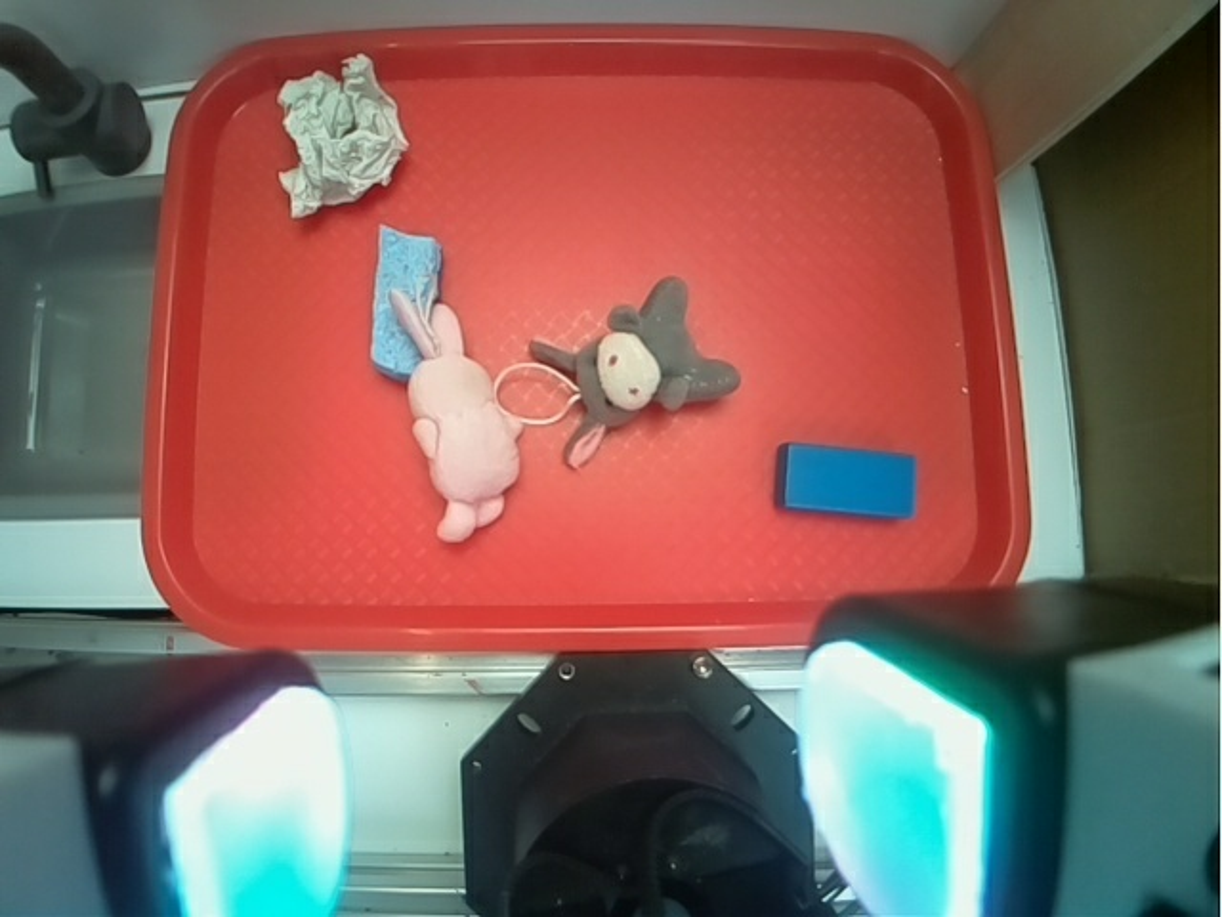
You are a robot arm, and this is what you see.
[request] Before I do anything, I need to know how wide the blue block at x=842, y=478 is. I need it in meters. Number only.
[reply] 0.031
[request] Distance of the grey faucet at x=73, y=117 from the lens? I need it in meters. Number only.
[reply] 0.290
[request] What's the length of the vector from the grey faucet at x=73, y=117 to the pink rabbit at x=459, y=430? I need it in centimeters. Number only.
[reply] 26.3
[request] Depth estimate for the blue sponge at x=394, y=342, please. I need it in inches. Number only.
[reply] 11.5
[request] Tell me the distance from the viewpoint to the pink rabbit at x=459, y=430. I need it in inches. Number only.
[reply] 10.7
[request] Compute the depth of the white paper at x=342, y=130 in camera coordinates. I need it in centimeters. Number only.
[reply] 29.7
